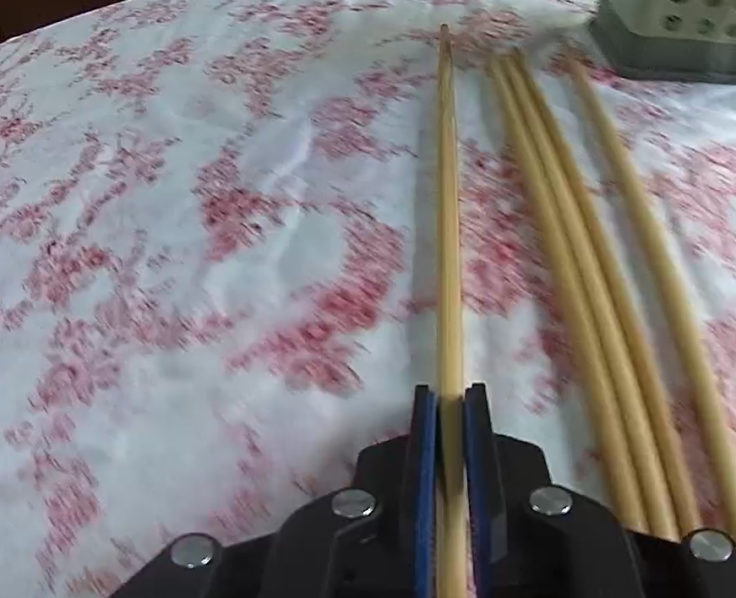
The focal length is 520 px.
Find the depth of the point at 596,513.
0.071 m.

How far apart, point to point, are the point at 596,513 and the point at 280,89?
0.207 m.

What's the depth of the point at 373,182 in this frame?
0.177 m.

